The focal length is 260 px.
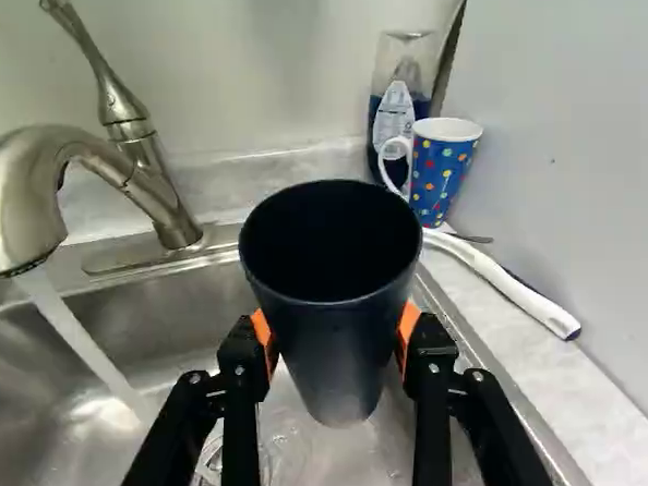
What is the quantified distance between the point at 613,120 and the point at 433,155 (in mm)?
161

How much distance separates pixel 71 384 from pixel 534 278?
65.6 centimetres

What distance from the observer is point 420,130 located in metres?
0.34

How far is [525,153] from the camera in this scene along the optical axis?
11.32 inches

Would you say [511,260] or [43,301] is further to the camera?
[511,260]

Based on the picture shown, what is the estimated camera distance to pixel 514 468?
0.08 meters

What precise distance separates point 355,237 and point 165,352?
42.3 cm

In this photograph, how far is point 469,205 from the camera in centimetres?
37.9

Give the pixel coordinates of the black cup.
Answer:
(330,311)

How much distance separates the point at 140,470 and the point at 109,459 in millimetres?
439

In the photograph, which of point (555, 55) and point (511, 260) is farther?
point (511, 260)

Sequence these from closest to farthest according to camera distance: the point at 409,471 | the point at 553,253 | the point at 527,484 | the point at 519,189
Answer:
the point at 527,484
the point at 553,253
the point at 519,189
the point at 409,471

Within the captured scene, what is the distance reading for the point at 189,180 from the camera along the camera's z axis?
1.372 ft

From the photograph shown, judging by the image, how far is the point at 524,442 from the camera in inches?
3.32

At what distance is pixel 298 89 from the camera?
404 mm

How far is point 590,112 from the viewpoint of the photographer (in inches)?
8.70

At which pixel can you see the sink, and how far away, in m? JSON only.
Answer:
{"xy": [335, 458], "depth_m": 0.353}

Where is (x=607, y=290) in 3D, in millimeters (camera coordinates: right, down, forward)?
(265, 44, 225)

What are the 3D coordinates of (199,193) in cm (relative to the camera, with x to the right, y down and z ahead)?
(-20.1, -7.9, 43.2)
